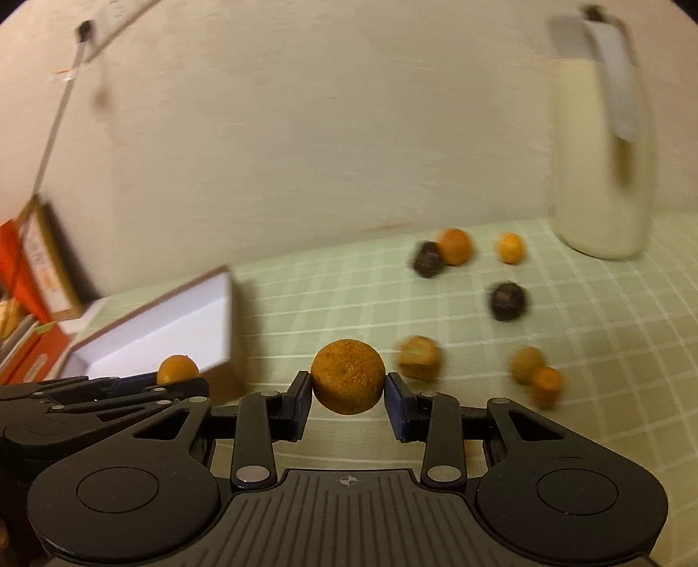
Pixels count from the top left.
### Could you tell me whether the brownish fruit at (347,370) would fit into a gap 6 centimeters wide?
yep

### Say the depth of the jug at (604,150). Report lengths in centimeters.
21.3 centimeters

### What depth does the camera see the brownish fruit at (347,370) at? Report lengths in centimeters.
13.3 centimeters

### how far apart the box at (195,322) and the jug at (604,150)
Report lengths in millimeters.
531 millimeters

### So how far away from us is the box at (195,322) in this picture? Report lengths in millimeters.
423 millimeters

